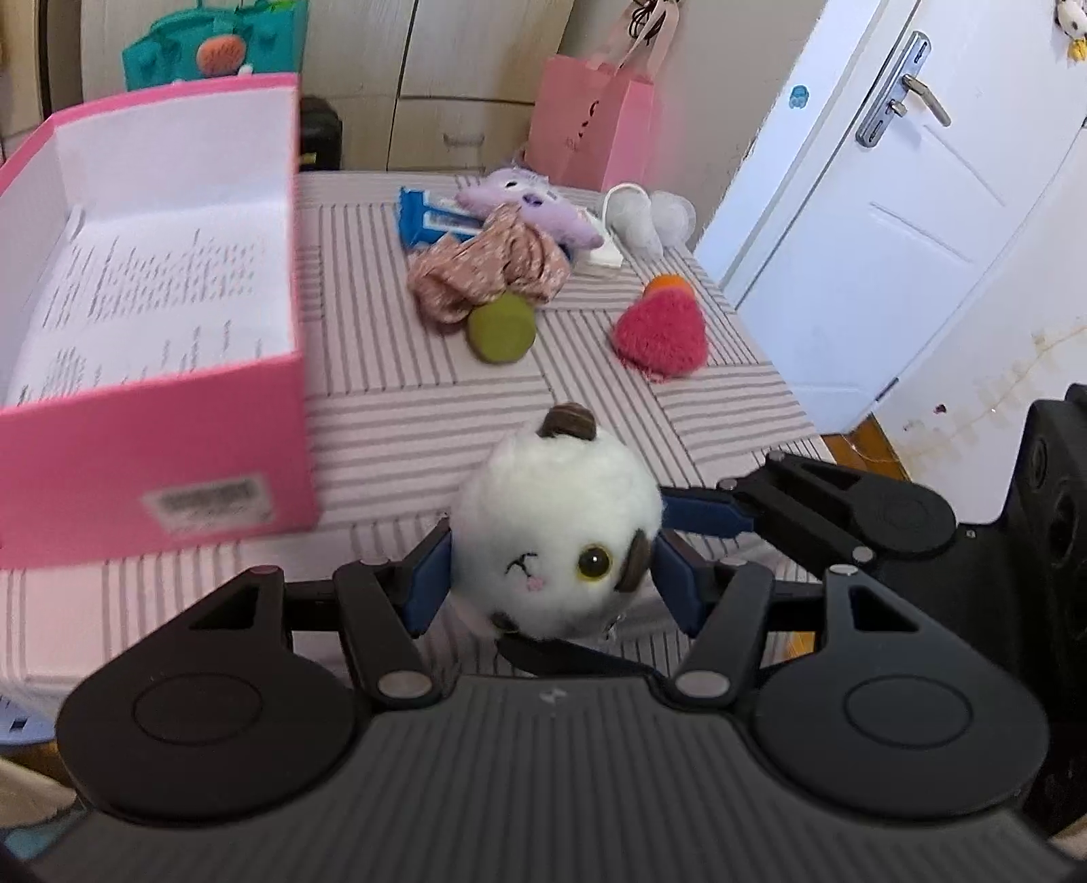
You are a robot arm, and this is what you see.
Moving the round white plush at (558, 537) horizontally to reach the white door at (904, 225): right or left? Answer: right
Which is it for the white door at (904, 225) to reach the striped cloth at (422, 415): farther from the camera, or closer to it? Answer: closer
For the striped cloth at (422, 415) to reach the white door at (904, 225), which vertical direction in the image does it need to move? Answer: up
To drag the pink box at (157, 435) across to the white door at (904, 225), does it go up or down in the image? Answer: up
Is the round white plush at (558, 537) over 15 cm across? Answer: no
